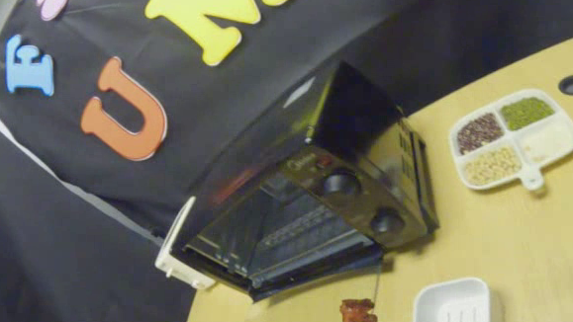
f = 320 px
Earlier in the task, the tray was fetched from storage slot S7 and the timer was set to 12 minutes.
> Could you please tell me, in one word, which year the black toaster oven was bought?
Unknown
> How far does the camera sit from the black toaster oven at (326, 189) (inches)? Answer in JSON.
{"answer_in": 11.1}
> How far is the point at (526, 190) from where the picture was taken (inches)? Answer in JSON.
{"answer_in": 10.8}
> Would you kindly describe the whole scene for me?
The tilted view shows a black toaster oven on a light wooden table, with a divided white tray of grains and beans and a small white dish nearby. Behind it hangs a dark cloth decorated with colourful letters. A reddish-brown object is partly visible at the bottom edge.
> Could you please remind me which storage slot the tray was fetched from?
Storage slot S7
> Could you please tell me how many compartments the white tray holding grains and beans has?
Four compartments
